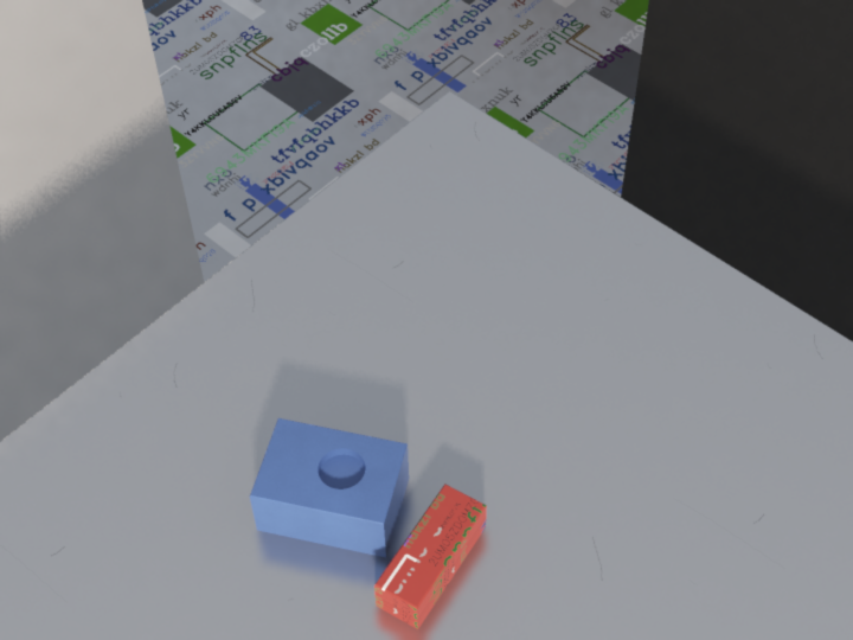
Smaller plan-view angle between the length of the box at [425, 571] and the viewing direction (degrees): 33
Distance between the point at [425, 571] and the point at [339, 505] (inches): 2.1
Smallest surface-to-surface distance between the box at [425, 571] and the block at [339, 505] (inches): 0.4
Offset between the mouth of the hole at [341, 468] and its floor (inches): 0.2
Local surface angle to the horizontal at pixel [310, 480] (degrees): 0
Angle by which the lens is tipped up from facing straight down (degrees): 37
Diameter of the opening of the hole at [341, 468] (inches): 0.9
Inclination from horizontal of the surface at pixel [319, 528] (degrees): 90
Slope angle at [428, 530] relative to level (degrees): 0
